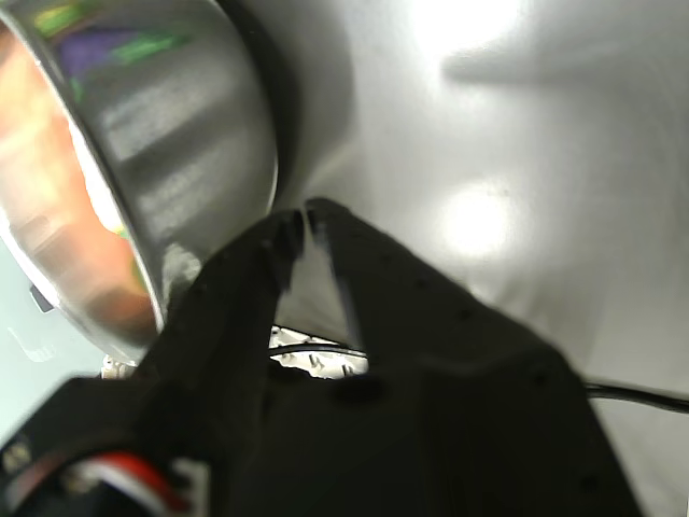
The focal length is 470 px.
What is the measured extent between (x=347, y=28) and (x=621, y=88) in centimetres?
10.5

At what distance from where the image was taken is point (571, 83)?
0.129 metres

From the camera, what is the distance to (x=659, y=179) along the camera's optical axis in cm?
12.9

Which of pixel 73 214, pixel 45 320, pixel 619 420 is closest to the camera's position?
pixel 619 420

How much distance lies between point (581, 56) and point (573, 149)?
0.117 feet

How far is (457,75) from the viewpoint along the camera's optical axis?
0.496 feet

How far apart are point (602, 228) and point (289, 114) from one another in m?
0.144

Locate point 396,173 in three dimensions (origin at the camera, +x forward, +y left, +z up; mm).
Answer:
(193, -27, 37)

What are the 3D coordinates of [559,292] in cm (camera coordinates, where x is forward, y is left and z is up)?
(18.4, -9.9, -1.3)

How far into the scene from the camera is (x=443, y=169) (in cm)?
18.0

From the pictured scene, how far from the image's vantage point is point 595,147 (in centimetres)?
13.8

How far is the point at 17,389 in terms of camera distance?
1.576 ft

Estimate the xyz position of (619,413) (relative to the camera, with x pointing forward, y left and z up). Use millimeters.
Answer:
(203, -158, -84)

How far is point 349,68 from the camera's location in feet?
0.564

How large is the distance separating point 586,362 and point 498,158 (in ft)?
0.373

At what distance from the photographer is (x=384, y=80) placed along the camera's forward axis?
16.7cm

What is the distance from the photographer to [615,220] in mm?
149

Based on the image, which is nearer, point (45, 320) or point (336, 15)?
point (336, 15)

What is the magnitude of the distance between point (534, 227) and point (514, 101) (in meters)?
0.053

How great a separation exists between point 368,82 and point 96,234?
0.222 m

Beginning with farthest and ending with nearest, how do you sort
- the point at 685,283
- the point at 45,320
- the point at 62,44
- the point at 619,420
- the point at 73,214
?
the point at 45,320, the point at 73,214, the point at 619,420, the point at 685,283, the point at 62,44

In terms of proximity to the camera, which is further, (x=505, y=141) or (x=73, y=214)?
(x=73, y=214)

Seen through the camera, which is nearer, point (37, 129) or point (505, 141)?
point (505, 141)
